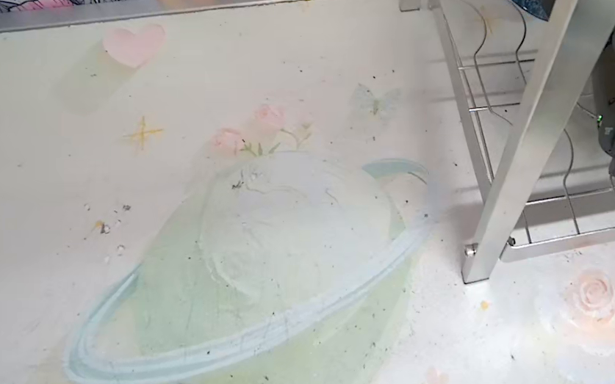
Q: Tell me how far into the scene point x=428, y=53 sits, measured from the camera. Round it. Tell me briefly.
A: Maybe 0.46 m.
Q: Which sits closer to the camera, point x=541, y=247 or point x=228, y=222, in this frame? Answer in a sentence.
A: Point x=541, y=247 is the nearer one.
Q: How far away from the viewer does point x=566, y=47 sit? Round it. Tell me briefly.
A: 0.15 m, roughly.
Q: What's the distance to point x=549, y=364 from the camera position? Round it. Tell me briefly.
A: Estimated at 0.33 m.
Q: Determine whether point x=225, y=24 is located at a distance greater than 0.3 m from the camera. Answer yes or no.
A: Yes
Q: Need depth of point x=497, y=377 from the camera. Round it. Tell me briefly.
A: 0.34 m or so.
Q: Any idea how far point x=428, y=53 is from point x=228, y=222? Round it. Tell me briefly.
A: About 0.23 m.
